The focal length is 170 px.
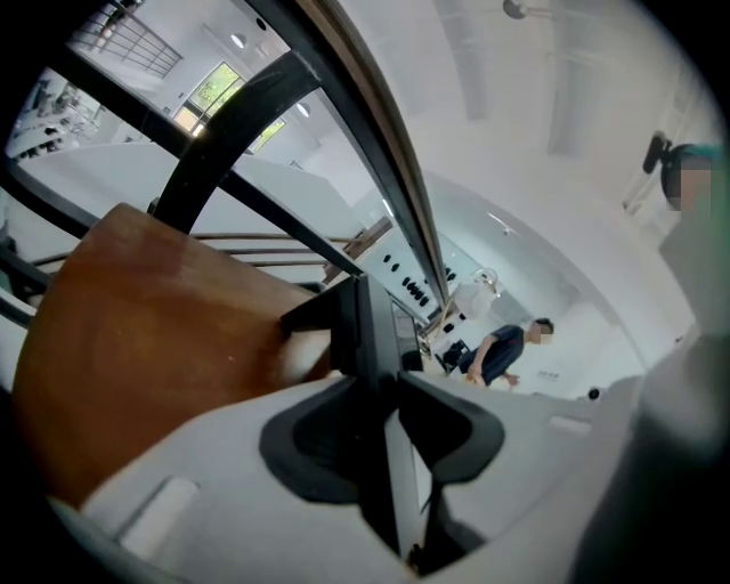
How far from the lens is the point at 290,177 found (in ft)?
4.54

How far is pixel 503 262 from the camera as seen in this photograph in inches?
115.33

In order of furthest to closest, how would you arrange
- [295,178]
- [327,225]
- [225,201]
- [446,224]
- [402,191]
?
[446,224] > [327,225] > [295,178] > [225,201] > [402,191]

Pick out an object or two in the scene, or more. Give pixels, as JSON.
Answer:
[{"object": "person", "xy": [497, 349]}]

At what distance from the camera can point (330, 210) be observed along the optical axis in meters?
1.89

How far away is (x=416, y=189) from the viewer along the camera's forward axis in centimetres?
31.9

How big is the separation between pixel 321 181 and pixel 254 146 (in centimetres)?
403.4

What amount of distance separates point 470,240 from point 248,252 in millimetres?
3885

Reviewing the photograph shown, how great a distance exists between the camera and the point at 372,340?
10.8cm

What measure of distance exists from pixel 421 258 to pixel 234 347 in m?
0.54

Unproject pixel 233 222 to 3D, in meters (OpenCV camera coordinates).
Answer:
(-1.212, -0.598, 1.222)

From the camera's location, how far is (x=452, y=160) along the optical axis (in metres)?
1.94

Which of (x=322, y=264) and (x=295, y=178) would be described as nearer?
(x=295, y=178)

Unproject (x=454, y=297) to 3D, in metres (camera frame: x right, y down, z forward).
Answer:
(0.325, 0.025, 0.631)

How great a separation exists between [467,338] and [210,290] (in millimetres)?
5040

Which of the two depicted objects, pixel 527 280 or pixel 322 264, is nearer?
pixel 322 264

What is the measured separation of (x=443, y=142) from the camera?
2.07 m

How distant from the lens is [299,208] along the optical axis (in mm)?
1625
